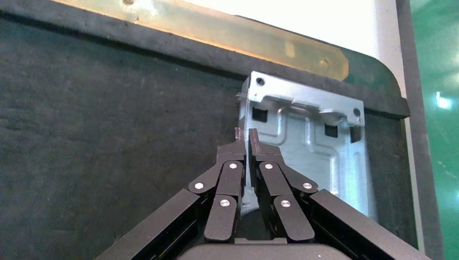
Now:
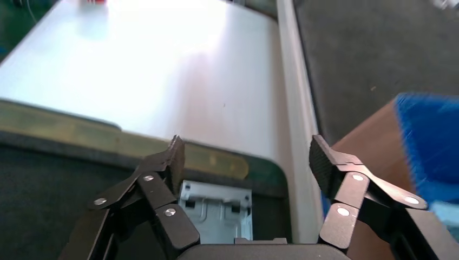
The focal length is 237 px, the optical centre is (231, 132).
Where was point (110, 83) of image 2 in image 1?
out of view
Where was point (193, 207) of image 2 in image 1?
[264, 119]
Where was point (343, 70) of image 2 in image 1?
out of view
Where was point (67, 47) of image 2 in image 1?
out of view
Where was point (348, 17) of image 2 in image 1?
out of view
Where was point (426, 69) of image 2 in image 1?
out of view
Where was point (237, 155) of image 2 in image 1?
[329, 44]
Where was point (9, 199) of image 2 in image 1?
out of view
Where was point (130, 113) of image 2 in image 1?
out of view
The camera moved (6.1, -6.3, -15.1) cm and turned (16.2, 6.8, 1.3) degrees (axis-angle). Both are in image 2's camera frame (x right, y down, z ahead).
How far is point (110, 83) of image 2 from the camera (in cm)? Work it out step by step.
Match in image 1: out of view, so can't triangulate
Depth ~ 45.5 cm
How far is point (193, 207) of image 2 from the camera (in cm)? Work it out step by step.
Match in image 1: (264, 119)
Lens distortion: small
With the camera's turn undone = (264, 119) rotated by (-16.2, -6.8, -1.3) degrees = (236, 186)
Shift in x = 236 - 193 = 43 px
Pixels from centre = 236 - 231 = 5 px
Depth = (focal length * move right - pixels from centre * move ahead) / shift = (237 * 6.1 - 5 * (-15.1)) / 43 = (1445.7 - (-75.5)) / 43 = 1521.2 / 43 = 35.4 cm
